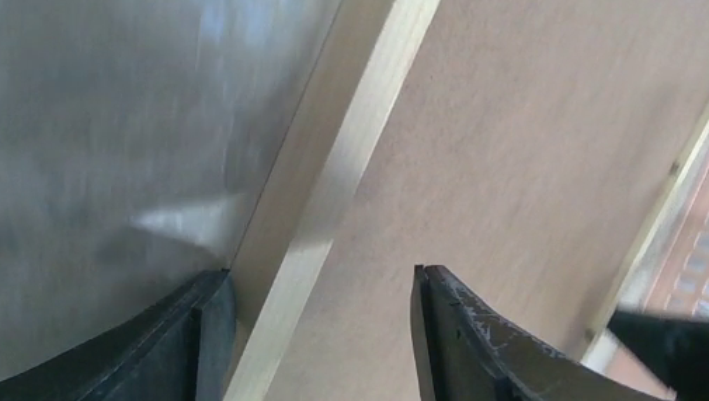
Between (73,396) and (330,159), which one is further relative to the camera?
(330,159)

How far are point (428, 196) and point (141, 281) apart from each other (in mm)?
95

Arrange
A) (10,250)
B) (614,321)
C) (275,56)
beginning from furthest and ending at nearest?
(614,321) → (275,56) → (10,250)

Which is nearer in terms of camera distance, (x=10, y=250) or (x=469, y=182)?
(x=10, y=250)

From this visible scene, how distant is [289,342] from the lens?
0.171 metres

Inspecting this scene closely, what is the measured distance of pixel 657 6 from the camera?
0.856ft

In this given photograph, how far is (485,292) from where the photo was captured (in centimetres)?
25.8

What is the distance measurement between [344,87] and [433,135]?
0.161ft

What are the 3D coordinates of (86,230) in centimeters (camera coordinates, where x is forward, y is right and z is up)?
(11.6, -5.2, -0.6)

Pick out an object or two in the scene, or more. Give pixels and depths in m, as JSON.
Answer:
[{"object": "light-wood rail", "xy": [371, 103], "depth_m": 0.142}]

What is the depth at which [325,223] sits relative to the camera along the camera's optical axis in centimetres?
15.0

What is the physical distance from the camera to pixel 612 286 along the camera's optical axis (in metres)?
0.412

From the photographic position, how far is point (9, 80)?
94 mm

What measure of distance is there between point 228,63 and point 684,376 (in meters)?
0.397

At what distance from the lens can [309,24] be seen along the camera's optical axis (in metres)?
0.132

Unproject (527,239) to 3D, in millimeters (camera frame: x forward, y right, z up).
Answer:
(268, 77, -17)

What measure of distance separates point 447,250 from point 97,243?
0.129 metres

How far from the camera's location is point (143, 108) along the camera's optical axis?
4.45 inches
